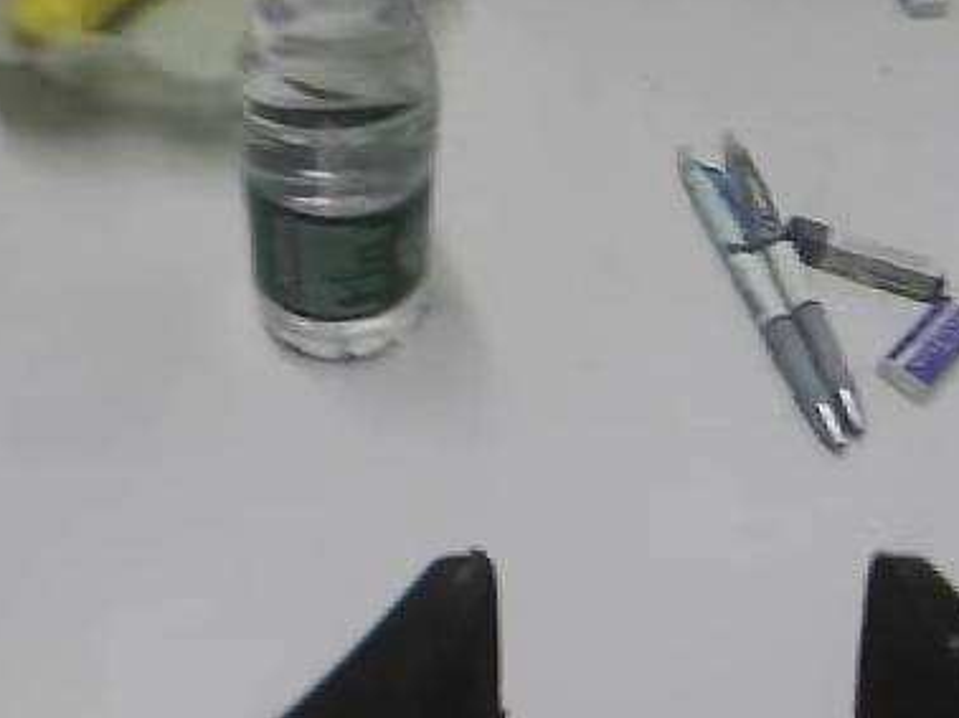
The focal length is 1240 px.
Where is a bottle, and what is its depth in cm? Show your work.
Pixel: (341, 102)
Edge pixels: (244, 106), (437, 106)
Span in the image = 437 - 244 = 193 px
Real span ≈ 5.2 cm
Distance from the camera = focal length · real span / span in the image = 1240 · 5.2 / 193 = 33.4 cm
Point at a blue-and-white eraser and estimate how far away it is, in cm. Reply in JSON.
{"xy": [950, 328], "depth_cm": 46.4}
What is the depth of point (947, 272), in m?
0.494
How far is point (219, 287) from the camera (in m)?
0.432
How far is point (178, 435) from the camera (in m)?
0.395
